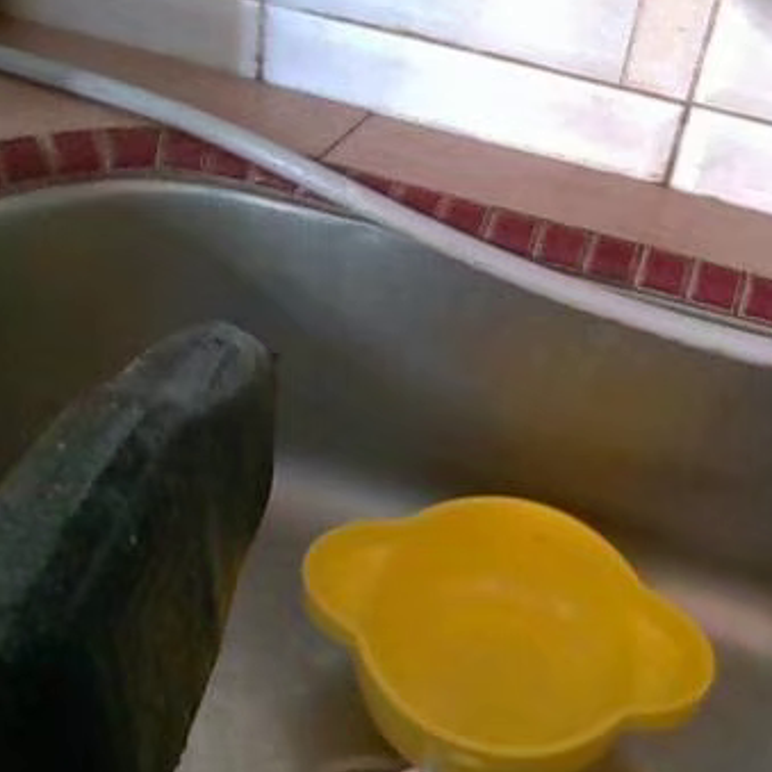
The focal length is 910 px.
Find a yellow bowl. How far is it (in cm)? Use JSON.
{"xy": [506, 638], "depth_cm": 32.9}
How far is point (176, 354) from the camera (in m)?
0.083
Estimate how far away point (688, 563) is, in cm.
37.1
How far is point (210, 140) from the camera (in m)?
0.354
